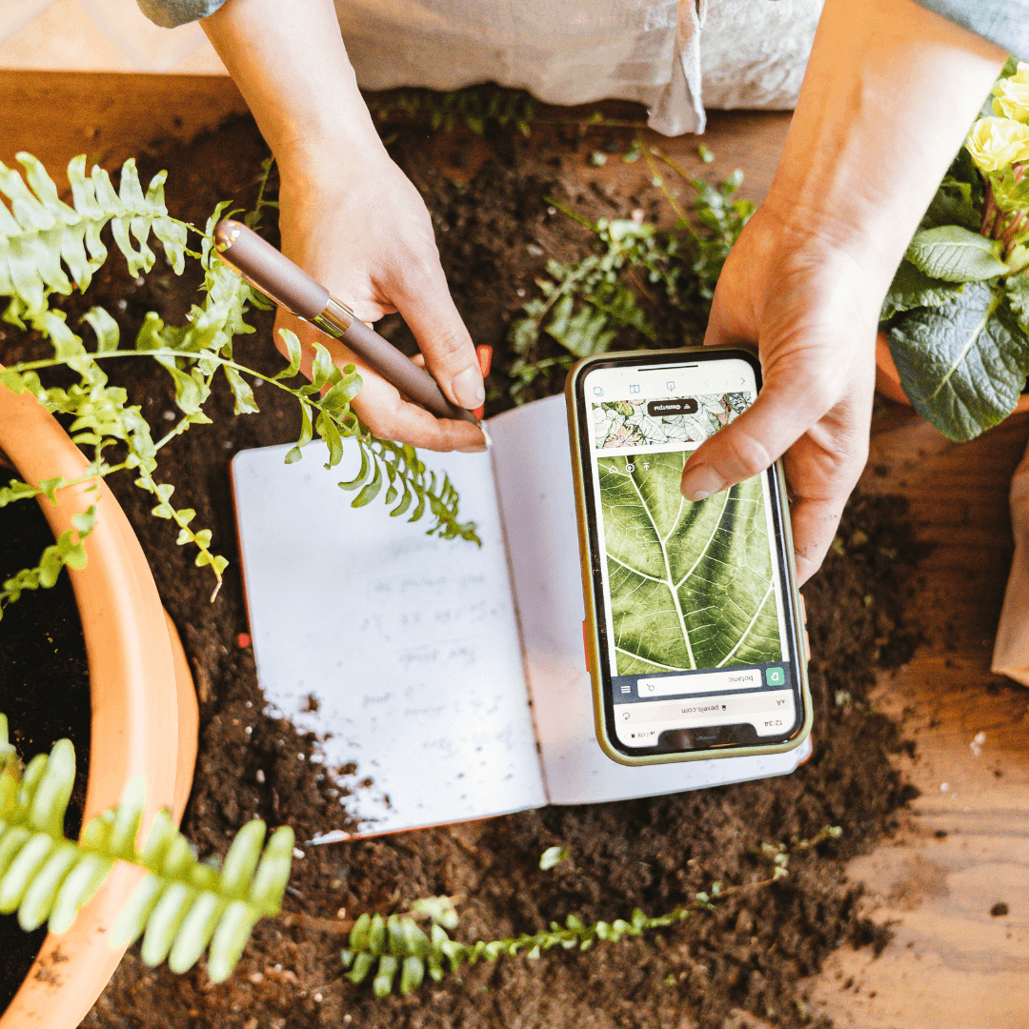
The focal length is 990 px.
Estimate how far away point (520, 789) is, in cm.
43.3
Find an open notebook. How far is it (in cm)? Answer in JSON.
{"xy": [438, 635], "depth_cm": 43.7}
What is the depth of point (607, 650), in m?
0.373
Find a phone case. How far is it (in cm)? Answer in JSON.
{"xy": [593, 600], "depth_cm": 37.2}
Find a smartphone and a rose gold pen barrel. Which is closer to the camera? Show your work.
Smartphone: at (682, 566), depth ≈ 37.7 cm
Rose gold pen barrel: at (327, 315), depth ≈ 33.9 cm
Depths: 33.9 < 37.7
Closer: rose gold pen barrel
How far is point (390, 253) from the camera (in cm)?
38.6
